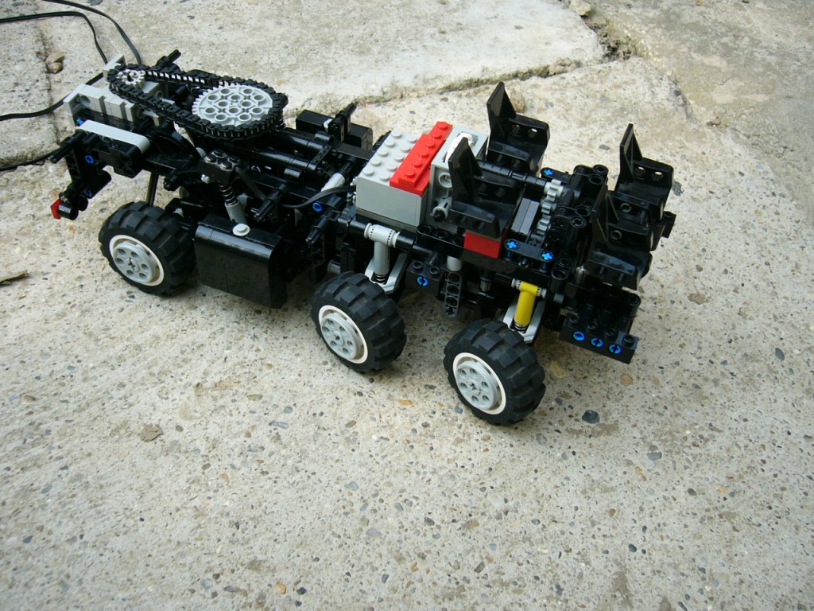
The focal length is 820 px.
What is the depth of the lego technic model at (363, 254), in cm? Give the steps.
Opposite edges: (70, 118), (641, 302)
Actual span ≈ 29.8 cm
Span in pixels = √((641 - 70)² + (302 - 118)²) = 600 px
Distance from the camera = focal length × actual span / span in pixels = 820 × 29.8 / 600 = 40.7 cm
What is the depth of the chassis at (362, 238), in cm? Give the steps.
Opposite edges: (66, 102), (644, 278)
Actual span ≈ 30.0 cm
Span in pixels = √((644 - 66)² + (278 - 102)²) = 604 px
Distance from the camera = focal length × actual span / span in pixels = 820 × 30.0 / 604 = 40.7 cm
